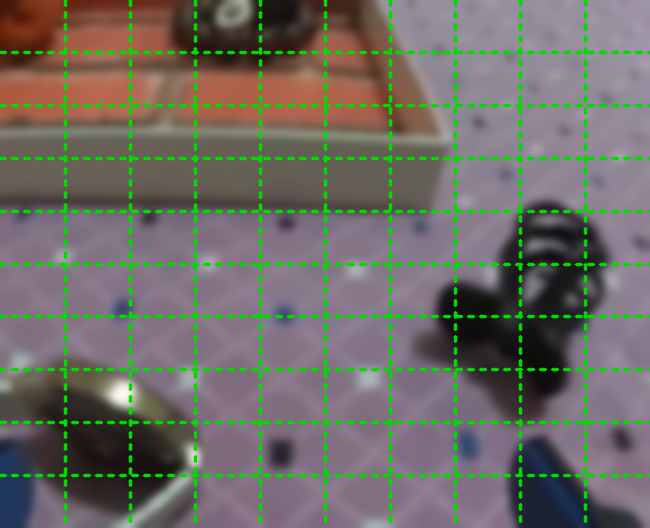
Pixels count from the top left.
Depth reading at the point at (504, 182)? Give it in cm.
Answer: 28.4
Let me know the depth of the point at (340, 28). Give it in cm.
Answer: 41.9
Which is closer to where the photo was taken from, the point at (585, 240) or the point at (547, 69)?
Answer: point at (585, 240)
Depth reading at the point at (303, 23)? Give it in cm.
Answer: 37.5
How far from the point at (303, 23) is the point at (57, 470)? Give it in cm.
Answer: 31.3
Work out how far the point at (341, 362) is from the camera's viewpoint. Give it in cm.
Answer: 19.0
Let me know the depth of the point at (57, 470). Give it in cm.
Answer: 15.0
